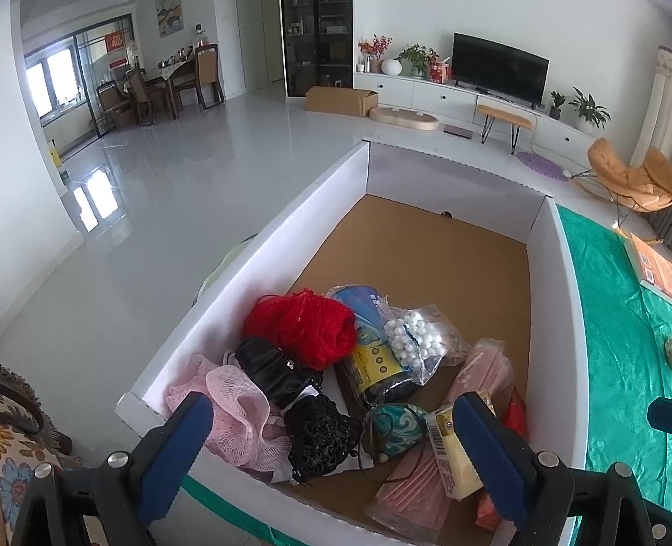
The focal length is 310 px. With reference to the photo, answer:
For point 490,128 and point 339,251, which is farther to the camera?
point 490,128

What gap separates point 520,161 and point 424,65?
47.94 inches

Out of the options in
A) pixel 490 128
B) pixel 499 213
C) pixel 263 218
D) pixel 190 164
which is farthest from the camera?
pixel 490 128

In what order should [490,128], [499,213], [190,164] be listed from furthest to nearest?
[490,128] > [190,164] > [499,213]

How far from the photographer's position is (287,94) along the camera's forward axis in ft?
9.558

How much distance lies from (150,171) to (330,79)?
1908 millimetres

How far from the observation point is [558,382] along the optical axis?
0.196 meters

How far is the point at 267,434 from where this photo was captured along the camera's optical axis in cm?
17.3

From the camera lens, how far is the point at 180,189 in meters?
1.710

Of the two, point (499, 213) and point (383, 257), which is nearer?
point (383, 257)

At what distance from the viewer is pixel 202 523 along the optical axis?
1.787 feet

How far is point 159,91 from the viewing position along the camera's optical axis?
277.7 cm

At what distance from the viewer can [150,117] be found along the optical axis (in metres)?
2.912

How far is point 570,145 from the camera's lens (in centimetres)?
193.0

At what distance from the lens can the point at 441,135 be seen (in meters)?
2.236

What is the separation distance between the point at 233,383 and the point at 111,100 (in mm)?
4688

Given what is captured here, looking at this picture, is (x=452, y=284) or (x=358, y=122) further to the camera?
(x=358, y=122)

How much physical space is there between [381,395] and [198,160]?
7.518ft

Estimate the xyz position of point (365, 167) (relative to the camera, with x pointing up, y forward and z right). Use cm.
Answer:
(16.2, 44.7, 4.5)

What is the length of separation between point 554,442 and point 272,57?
4.705m

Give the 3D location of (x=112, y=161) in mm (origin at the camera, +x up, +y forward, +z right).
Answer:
(1191, 2305, -2186)

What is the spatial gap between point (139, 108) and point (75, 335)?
336.3cm

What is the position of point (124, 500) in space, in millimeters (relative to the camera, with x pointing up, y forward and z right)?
(-47, 40, -46)
